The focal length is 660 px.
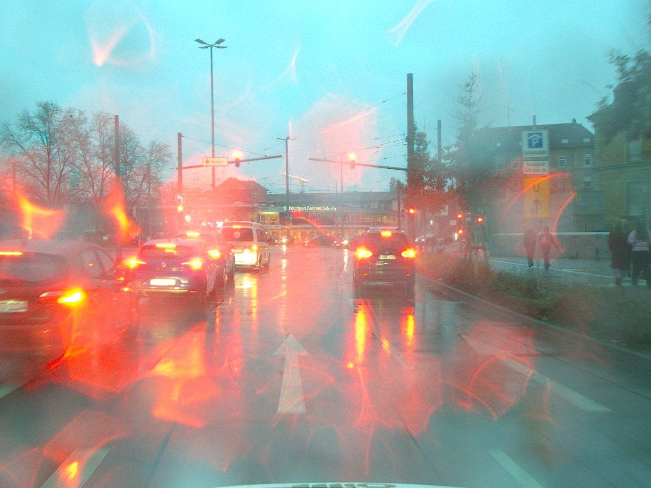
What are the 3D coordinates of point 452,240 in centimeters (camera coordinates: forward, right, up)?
(1494, 287, 8)

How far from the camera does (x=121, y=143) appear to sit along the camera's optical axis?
37463 millimetres

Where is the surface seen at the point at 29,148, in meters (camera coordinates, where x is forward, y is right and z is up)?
(6.64, -3.03, 0.93)

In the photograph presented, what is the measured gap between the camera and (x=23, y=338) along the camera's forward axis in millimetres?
6521

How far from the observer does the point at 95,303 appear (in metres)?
7.07

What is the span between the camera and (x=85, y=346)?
6811 millimetres

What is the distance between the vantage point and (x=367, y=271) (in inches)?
764

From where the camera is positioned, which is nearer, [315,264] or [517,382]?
[517,382]

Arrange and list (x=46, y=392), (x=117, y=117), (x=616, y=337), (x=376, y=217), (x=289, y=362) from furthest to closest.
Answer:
(x=117, y=117), (x=376, y=217), (x=616, y=337), (x=289, y=362), (x=46, y=392)

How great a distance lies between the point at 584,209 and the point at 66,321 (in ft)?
37.1

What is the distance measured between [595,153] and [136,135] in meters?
29.1

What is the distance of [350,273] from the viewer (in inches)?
768

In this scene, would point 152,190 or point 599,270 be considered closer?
point 599,270

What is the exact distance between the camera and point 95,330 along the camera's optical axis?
22.9 ft

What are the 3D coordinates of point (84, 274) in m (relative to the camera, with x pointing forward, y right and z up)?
(7.12, -2.64, -0.32)

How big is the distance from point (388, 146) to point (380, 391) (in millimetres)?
7524

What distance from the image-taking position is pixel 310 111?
128 feet

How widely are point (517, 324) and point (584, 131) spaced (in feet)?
13.8

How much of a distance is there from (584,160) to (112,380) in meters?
11.1

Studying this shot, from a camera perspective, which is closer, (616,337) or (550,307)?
(616,337)

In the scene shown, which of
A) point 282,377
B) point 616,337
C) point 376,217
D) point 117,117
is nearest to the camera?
point 282,377

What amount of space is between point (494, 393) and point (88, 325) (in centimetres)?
1007

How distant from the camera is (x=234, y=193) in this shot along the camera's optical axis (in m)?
39.2
